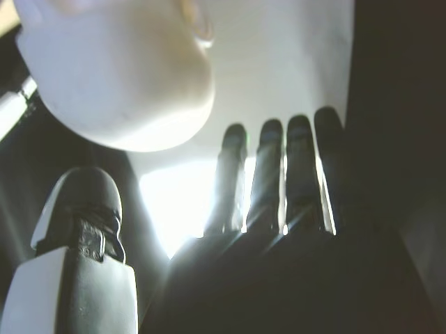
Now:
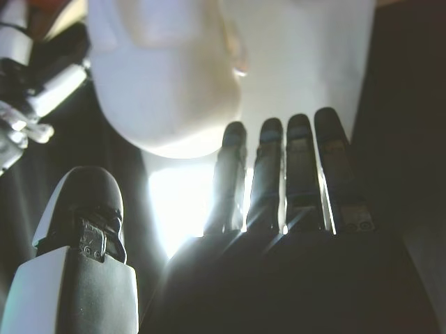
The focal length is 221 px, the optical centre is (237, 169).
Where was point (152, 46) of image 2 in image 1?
[85, 11]
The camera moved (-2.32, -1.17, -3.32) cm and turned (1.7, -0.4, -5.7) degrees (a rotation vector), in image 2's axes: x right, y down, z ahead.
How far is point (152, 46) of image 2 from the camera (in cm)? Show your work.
Match in image 1: (85, 11)
Lens distortion: too large to triangulate
Depth ≈ 18.7 cm
